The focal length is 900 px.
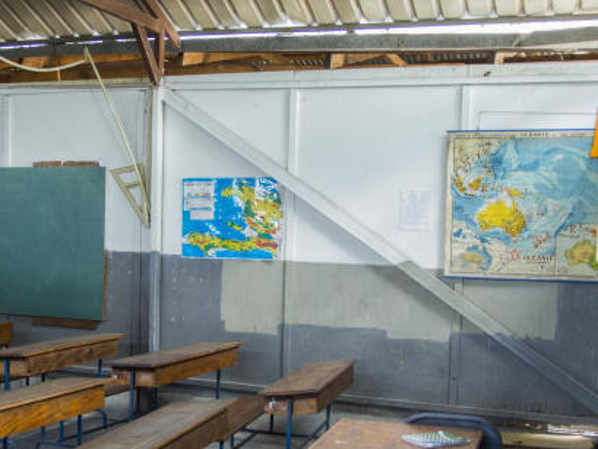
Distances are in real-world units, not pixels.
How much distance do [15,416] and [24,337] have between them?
438 centimetres

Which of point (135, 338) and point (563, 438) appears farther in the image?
point (135, 338)

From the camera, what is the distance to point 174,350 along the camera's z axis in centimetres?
711

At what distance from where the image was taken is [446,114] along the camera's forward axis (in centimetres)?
768

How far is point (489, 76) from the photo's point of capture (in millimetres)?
7596

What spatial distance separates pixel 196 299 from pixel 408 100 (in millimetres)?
2499

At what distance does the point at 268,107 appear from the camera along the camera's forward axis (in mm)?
8087

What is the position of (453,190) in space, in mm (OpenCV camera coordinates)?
(1215, -251, 7580)

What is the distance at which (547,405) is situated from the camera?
7.36 metres

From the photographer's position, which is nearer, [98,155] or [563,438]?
[563,438]

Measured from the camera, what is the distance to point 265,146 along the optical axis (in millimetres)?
8068

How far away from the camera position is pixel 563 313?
7355mm

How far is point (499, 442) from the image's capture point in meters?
4.52

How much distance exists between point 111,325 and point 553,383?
3928 millimetres

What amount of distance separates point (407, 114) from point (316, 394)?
2.88m

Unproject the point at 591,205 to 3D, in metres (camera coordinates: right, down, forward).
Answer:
(2.17, -0.12, 7.29)

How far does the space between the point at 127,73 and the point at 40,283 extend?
223 cm

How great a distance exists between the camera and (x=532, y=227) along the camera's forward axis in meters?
7.40

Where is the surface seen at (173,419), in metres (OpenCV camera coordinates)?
(-0.70, 1.09, 4.98)

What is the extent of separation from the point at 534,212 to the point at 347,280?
1.56m
